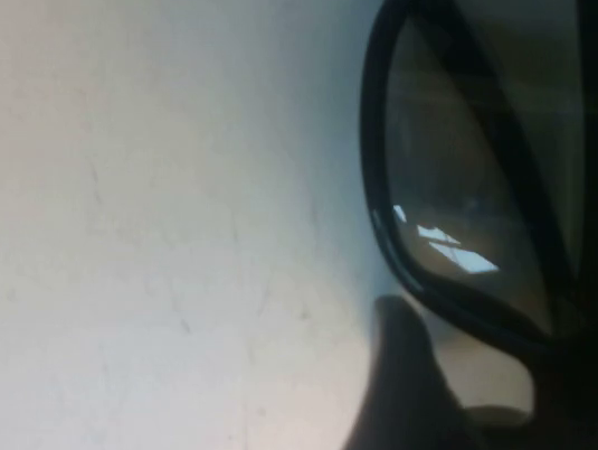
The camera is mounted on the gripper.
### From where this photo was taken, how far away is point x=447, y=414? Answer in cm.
7.9 centimeters

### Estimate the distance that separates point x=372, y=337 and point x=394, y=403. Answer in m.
0.058 meters

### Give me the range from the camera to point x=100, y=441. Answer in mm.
150 millimeters

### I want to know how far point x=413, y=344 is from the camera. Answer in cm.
9.7 centimeters

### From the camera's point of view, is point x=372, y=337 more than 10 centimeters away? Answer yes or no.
yes

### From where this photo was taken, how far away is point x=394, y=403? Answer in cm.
8.2 centimeters

